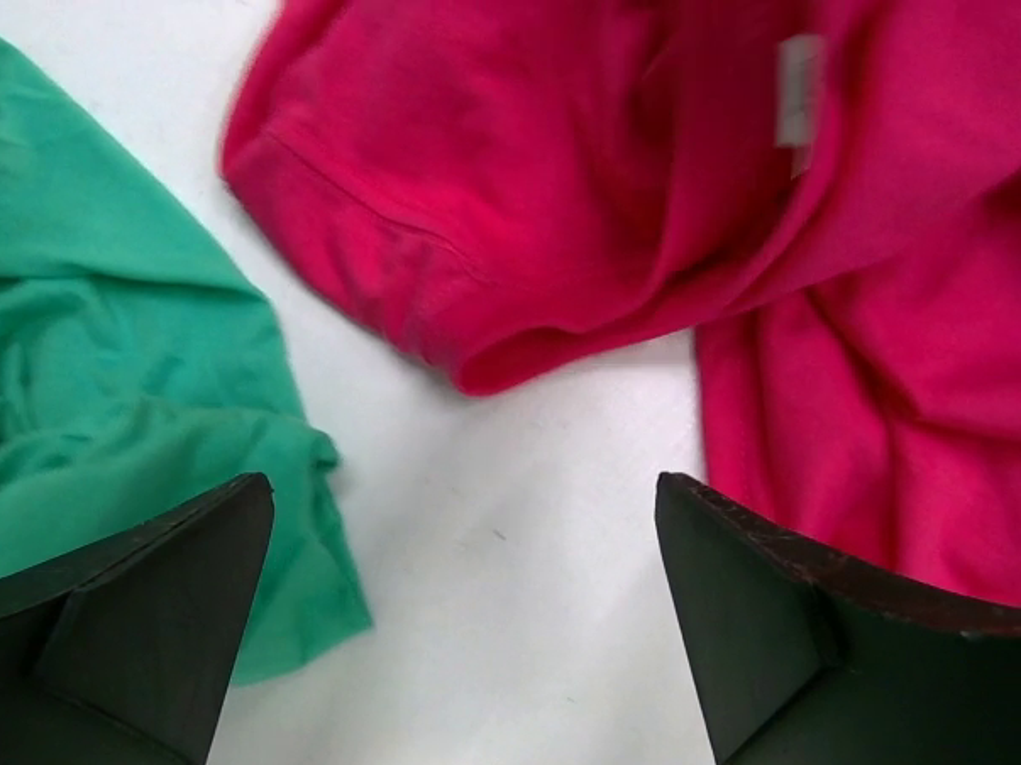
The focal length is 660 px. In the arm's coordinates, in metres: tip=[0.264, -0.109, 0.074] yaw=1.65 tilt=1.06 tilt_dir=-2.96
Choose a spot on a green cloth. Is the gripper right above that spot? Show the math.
Green cloth: at (92, 374)
Spot straight below the gripper: (501, 497)
Offset right in the image ≈ -0.147 m
Offset up in the image ≈ 0.045 m
Image right, in the arm's axes = (cos(yaw), sin(yaw)) = (cos(1.65), sin(1.65)) = (-0.079, 0.997)
Image up, in the arm's axes = (-sin(yaw), cos(yaw)) = (-0.997, -0.079)
Move = offset right * image right + offset up * image up = -0.147 * (-0.079, 0.997) + 0.045 * (-0.997, -0.079) = (-0.033, -0.150) m
New position = tip + move = (0.264, -0.109) + (-0.033, -0.150) = (0.231, -0.259) m
Distance to move = sqrt((-0.033)^2 + (-0.150)^2) = 0.154 m
Lined up (within 0.02 m)? 0.154 >= 0.02, so no
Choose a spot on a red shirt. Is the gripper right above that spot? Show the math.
Red shirt: at (615, 188)
Spot straight below the gripper: (501, 497)
Offset right in the image ≈ 0.038 m
Offset up in the image ≈ 0.093 m
Image right, in the arm's axes = (cos(yaw), sin(yaw)) = (cos(1.65), sin(1.65)) = (-0.079, 0.997)
Image up, in the arm's axes = (-sin(yaw), cos(yaw)) = (-0.997, -0.079)
Move = offset right * image right + offset up * image up = 0.038 * (-0.079, 0.997) + 0.093 * (-0.997, -0.079) = (-0.096, 0.031) m
New position = tip + move = (0.264, -0.109) + (-0.096, 0.031) = (0.168, -0.078) m
Distance to move = sqrt((-0.096)^2 + 0.031^2) = 0.101 m
Lined up (within 0.02 m)? 0.101 >= 0.02, so no
